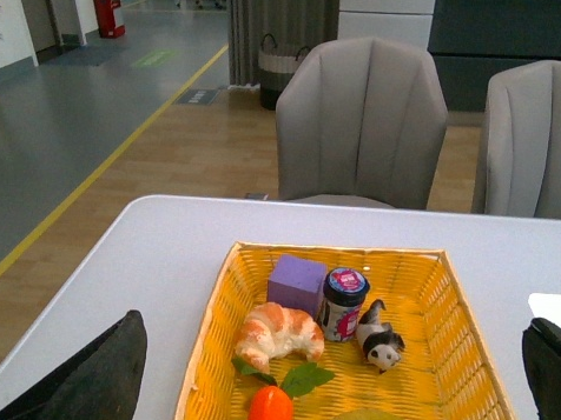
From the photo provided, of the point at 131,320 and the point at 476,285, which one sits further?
the point at 476,285

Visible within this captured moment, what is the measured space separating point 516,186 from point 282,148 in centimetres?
58.7

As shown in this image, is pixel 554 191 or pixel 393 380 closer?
pixel 393 380

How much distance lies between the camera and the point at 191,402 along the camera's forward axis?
15.49 inches

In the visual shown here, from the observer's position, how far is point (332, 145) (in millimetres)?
1288

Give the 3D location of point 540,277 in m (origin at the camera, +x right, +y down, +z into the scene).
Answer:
(0.378, 0.098, 0.671)

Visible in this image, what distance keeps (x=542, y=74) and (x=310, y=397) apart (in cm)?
98.2

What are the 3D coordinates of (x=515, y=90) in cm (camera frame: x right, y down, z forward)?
(53.6, -27.4, 107.1)

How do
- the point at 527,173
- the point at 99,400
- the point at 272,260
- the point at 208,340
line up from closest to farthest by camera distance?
the point at 99,400 → the point at 208,340 → the point at 272,260 → the point at 527,173

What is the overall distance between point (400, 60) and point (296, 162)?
0.37m

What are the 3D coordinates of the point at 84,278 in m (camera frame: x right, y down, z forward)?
(-0.282, 0.099, 0.674)

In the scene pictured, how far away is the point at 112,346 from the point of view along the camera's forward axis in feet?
0.28

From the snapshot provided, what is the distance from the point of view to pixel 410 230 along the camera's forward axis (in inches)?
31.03

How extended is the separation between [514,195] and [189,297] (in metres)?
0.83

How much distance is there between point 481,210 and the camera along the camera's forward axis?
3.538ft

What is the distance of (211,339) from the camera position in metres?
0.47

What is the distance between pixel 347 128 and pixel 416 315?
30.28 inches

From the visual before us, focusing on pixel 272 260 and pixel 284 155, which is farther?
pixel 284 155

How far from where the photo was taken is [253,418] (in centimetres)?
40.7

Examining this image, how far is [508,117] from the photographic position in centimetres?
104.7

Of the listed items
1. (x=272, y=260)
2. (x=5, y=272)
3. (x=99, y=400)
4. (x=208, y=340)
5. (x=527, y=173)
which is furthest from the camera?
(x=5, y=272)

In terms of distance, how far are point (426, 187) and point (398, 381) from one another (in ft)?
2.65

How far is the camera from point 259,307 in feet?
1.68
